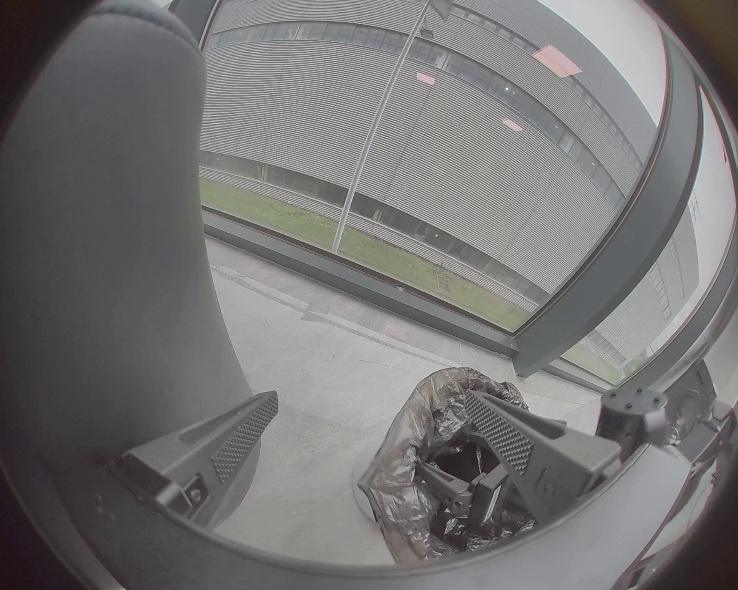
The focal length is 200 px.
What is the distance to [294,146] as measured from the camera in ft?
1.424

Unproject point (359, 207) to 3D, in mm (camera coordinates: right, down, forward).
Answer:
(-24, -242, 518)

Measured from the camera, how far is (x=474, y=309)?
2.147 ft

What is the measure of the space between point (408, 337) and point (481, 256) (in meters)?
0.322

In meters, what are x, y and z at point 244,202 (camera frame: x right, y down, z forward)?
(-0.414, -0.309, 0.558)

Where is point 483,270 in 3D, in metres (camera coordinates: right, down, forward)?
(0.354, -0.076, 0.560)

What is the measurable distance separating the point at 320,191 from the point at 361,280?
0.282 meters

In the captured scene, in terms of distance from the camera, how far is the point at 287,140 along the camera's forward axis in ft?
1.394

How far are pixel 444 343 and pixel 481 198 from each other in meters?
0.432

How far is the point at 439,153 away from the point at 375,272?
38.5 cm

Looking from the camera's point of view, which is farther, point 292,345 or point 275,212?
point 275,212

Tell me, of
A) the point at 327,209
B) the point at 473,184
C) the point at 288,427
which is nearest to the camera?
the point at 288,427

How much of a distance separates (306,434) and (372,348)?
254 millimetres

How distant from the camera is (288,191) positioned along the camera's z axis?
51.8cm

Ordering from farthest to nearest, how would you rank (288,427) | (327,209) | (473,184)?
(327,209)
(473,184)
(288,427)

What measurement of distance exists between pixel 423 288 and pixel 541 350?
1.525 ft

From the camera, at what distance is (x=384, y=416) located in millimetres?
383

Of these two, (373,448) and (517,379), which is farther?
(517,379)

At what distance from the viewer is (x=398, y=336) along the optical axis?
550 millimetres

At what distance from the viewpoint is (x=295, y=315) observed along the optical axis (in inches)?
19.16

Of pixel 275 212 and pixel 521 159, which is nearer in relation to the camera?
pixel 521 159

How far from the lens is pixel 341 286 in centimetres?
59.1

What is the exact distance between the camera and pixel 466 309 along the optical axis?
0.659 meters
